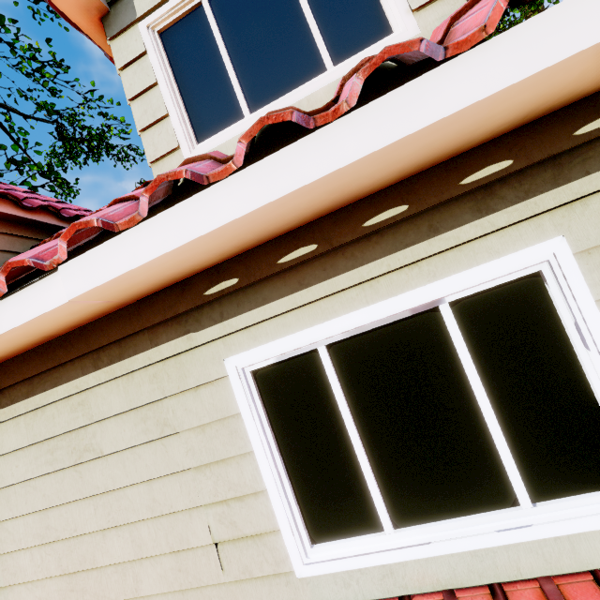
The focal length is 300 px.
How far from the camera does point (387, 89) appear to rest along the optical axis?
171 cm

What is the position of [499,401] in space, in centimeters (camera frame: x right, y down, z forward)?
(108, 55, 162)

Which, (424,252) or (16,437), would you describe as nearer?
(424,252)

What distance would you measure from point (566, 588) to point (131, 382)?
8.87 ft

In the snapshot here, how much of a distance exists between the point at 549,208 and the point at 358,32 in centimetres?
149

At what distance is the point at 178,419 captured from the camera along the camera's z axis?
2.04m

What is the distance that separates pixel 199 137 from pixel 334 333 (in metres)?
1.61

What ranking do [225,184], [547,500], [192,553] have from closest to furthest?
[225,184] < [547,500] < [192,553]

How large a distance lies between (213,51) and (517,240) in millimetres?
2258

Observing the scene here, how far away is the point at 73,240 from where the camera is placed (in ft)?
5.62

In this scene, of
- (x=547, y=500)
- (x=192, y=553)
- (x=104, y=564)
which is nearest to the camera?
(x=547, y=500)

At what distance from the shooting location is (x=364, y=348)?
5.90 feet

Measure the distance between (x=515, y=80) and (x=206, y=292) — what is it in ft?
6.03

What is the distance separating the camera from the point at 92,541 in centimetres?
222

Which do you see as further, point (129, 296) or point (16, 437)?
point (16, 437)

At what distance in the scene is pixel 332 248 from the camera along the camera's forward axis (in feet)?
5.91

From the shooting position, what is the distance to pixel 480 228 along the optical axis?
1.59 meters

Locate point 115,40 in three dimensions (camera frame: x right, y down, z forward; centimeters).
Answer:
(-133, -188, 217)

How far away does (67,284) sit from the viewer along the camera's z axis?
5.41ft

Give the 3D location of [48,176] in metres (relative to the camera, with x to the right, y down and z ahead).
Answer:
(-8.11, -3.97, 9.66)

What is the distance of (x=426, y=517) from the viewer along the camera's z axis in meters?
1.71

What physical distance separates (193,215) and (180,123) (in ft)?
3.40

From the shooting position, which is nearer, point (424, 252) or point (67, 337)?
point (424, 252)
